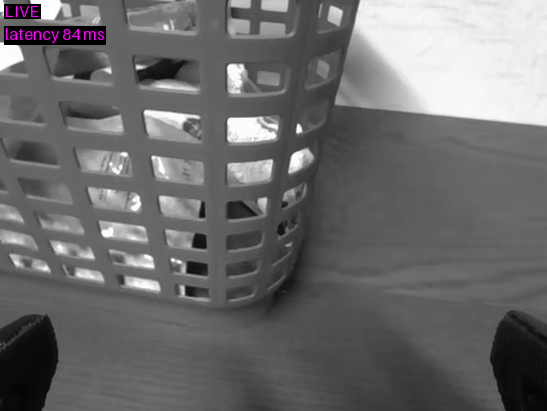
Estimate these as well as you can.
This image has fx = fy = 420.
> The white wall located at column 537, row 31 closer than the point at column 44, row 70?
No.
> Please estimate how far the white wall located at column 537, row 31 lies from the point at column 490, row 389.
46.4 centimeters.
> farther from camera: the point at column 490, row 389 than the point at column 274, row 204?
Yes.
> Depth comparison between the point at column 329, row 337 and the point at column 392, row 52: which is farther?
The point at column 392, row 52.
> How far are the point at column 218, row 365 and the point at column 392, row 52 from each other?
46.5 centimeters.
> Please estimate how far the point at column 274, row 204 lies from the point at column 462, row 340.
18.3 centimeters.
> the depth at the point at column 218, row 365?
26.8 centimeters.
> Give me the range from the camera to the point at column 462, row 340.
29.2 centimeters.
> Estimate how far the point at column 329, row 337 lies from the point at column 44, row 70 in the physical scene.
23.0 centimeters.
